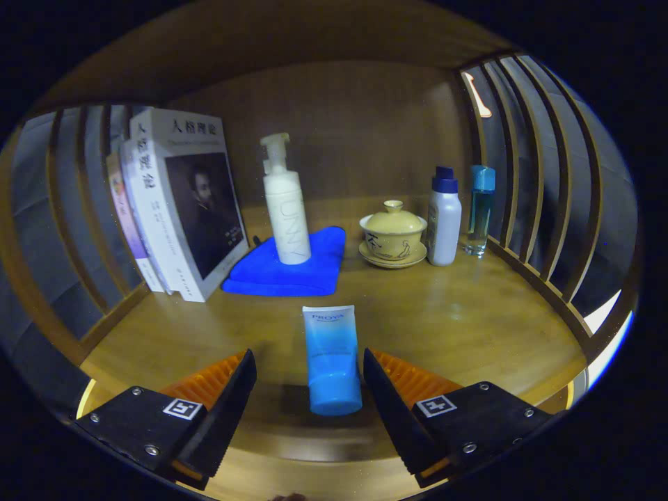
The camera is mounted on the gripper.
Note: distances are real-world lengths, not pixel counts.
what is distance between point (209, 201) and point (443, 207)
Use a full sentence. Answer: The vector from point (209, 201) to point (443, 207) has a length of 28.7cm.
Report the depth value at point (458, 137). Tell me briefly. Answer: In camera coordinates, point (458, 137) has a depth of 28.6cm.
Tell me: point (443, 207) or point (259, 337), which is nearer the camera? Use a full sentence. Answer: Between point (443, 207) and point (259, 337), the one closer to the camera is point (259, 337).
At what distance from the camera does point (274, 92) appear? Tell me briefly. Answer: Looking through the camera, point (274, 92) is about 25.8cm away.
In three-dimensional space, how far apart are point (259, 337) and point (383, 106)? Tell me briefly. Answer: The distance separating point (259, 337) and point (383, 106) is roughly 37.9cm.
Work out which of point (470, 376) and point (209, 201) is closer to the camera. Use a full sentence. Answer: When point (470, 376) and point (209, 201) are compared by distance to the camera, the closer is point (470, 376).
Point (383, 106) — depth? Tell me briefly. Answer: The camera is separated from point (383, 106) by 27.2cm.
